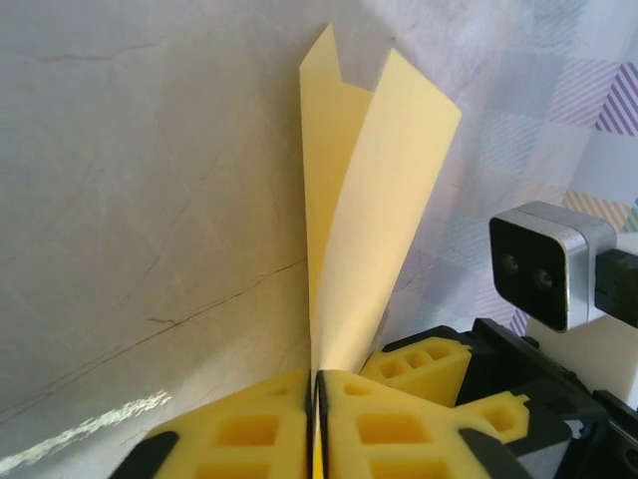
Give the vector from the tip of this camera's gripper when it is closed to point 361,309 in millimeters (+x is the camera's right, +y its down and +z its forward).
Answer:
(18, -9, 58)

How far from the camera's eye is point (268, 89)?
80 mm

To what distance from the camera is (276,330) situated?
11.6 centimetres

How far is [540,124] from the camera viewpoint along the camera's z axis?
0.886 ft

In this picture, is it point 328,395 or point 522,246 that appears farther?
point 522,246

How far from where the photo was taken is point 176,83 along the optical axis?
65 mm

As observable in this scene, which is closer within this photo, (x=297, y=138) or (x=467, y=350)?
(x=297, y=138)

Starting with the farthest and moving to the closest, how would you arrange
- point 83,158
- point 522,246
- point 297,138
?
point 522,246, point 297,138, point 83,158

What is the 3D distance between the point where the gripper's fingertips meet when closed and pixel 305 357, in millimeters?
44

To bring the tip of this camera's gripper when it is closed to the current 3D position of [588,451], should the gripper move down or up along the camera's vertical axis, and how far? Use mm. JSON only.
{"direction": "down", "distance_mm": 41}

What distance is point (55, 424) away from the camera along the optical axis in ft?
0.24

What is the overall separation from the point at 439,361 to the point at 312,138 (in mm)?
122

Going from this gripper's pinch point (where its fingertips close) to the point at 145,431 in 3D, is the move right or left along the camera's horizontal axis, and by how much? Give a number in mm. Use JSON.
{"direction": "left", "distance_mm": 40}

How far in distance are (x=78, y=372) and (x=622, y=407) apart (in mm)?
178

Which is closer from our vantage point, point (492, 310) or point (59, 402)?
point (59, 402)

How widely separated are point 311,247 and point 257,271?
19mm

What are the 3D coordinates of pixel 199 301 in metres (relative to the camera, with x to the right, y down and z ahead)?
(-0.026, 0.014, 0.088)

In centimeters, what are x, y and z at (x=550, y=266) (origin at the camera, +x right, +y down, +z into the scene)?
(8.8, 1.0, 14.4)

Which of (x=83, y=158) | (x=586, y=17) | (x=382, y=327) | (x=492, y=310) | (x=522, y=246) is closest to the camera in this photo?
(x=83, y=158)

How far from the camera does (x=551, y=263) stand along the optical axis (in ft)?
0.47

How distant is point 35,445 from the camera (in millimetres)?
70

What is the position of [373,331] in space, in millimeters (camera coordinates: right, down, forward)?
(26, 40, 173)

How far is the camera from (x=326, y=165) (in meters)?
0.10

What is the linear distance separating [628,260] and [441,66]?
92 millimetres

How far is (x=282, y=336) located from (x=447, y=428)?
0.214 ft

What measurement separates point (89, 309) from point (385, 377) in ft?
0.42

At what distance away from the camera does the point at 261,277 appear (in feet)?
0.33
